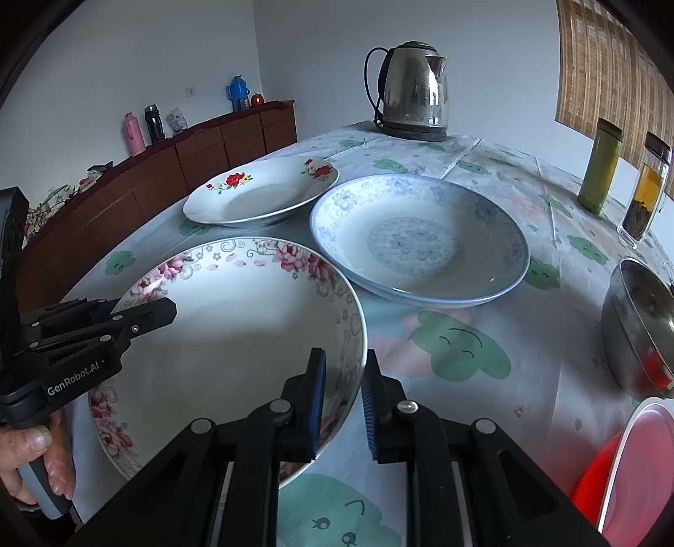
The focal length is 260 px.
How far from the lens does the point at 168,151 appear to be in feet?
4.159

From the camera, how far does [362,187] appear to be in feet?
0.774

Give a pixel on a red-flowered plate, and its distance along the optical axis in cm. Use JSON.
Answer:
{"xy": [261, 192], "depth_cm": 29.7}

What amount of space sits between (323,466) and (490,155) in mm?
592

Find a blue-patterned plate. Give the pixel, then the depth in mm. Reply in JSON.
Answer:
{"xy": [421, 240], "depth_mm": 210}

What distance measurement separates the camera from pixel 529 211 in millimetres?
261

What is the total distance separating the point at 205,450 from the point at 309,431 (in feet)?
0.102

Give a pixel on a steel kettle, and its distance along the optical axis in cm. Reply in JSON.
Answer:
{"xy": [415, 91], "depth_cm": 42.2}

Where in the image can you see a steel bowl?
(636, 328)

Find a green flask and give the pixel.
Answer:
(600,166)

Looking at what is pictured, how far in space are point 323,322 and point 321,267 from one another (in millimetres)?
33

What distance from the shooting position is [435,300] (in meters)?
0.128

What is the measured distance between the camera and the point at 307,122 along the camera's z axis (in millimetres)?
2026

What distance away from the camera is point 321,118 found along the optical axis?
1920 millimetres

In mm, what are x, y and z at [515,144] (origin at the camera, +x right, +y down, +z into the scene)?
(1138, -939, 1184)

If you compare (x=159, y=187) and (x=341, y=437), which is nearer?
(x=341, y=437)

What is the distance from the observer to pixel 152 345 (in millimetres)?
143

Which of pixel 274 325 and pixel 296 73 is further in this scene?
pixel 296 73

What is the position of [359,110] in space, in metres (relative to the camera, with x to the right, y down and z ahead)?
(0.160, -1.417, 1.690)

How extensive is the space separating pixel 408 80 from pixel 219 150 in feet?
5.623

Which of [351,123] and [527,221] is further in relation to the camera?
[351,123]

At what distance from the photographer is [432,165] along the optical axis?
353 mm

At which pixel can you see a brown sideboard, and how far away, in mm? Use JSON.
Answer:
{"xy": [190, 160], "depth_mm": 1449}
